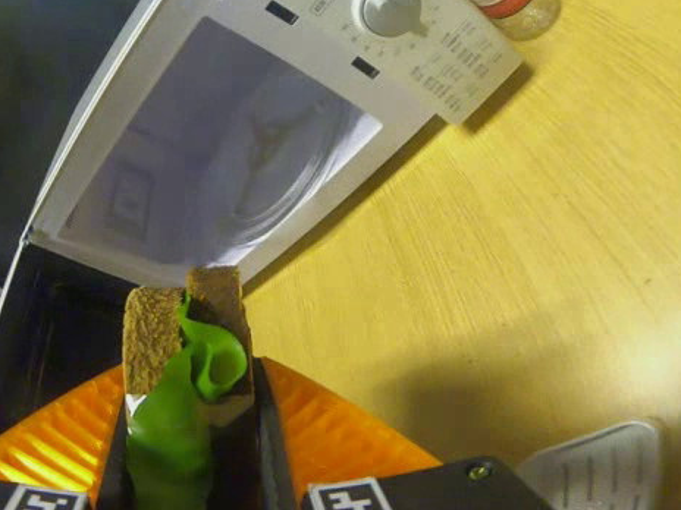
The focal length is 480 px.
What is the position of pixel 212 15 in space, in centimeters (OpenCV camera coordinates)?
(-7.2, -16.9, 25.4)

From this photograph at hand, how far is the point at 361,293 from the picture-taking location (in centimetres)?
39.0

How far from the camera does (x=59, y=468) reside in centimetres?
7.7

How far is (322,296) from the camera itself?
0.42 m

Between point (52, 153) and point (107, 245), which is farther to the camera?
point (52, 153)

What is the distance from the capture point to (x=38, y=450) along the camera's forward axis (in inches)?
3.18

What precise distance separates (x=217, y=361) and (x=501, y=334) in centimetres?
21.8

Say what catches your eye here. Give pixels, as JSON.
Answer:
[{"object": "table", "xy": [655, 217]}]

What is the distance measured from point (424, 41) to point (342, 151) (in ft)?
0.45

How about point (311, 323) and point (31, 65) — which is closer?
point (311, 323)

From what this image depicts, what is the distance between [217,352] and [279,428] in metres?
0.03

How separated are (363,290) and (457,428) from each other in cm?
15.4

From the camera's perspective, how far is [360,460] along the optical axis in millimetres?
96

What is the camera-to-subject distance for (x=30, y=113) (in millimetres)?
637

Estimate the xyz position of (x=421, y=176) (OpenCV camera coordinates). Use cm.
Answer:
(6.8, -7.0, 38.5)

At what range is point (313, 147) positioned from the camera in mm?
414

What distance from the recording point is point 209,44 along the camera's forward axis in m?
0.28

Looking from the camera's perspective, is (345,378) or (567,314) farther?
(345,378)
